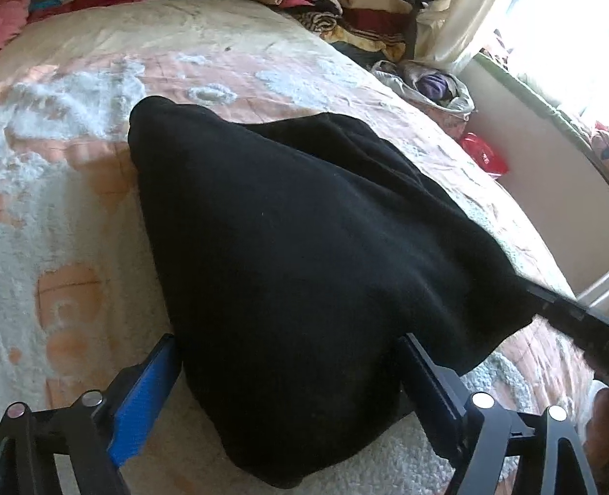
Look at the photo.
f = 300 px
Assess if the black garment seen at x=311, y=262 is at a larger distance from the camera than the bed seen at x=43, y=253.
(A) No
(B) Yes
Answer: A
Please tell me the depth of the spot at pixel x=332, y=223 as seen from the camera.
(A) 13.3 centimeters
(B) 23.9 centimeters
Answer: A
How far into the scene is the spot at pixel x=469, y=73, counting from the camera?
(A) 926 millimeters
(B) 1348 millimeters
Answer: B
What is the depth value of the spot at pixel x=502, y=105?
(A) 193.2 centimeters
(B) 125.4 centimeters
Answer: B
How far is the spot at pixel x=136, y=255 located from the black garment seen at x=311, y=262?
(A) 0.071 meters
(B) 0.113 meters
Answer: B
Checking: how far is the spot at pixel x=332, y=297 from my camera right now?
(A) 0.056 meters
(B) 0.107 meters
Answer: B
